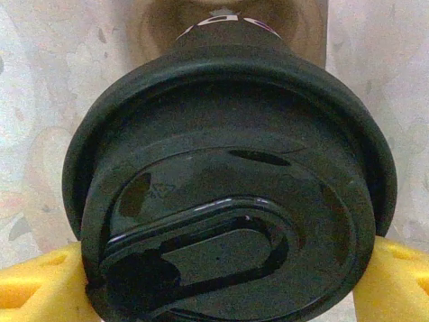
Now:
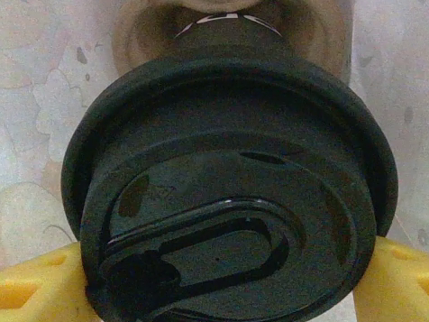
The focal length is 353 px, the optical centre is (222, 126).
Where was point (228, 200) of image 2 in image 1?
moved
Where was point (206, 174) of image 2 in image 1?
moved
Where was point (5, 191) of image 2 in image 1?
[46, 131]
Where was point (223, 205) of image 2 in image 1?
moved
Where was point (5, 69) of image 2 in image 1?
[48, 36]
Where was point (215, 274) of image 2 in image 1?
moved
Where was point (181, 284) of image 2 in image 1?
moved
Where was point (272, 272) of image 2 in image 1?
moved
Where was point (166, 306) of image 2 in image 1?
on the gripper
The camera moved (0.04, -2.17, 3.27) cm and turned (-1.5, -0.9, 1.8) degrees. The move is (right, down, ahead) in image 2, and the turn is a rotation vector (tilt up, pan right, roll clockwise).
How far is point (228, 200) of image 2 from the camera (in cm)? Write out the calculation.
Match in image 1: it moved, so can't triangulate
Depth by eye ≈ 7.4 cm
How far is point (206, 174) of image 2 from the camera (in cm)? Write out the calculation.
Match in image 1: it moved, so can't triangulate
Depth by eye ≈ 7.2 cm
